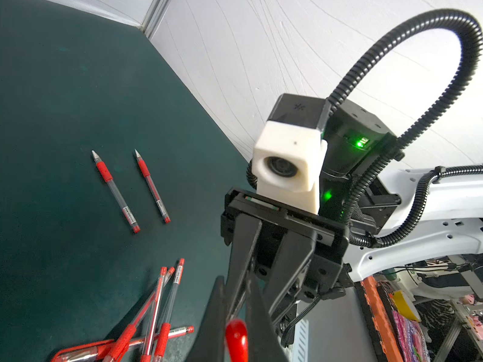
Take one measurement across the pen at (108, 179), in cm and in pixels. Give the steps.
Actual size ≈ 13.5 cm
Opposite edges: (92, 150), (137, 231)
Apparent size = sqrt((137 - 92)^2 + (231 - 150)^2) = 93 px
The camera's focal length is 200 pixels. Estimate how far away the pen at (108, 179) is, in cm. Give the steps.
Distance from the camera = focal length * actual size / apparent size = 200 * 13.5 / 93 = 29.0 cm
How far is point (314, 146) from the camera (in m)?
0.107
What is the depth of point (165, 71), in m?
0.613
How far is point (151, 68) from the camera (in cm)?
57.2
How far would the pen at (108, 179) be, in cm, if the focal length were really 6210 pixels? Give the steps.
Distance from the camera = focal length * actual size / apparent size = 6210 * 13.5 / 93 = 901.5 cm
